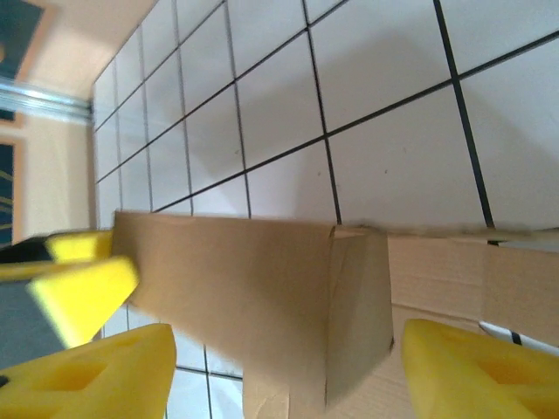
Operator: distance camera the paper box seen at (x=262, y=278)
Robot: about 4 in
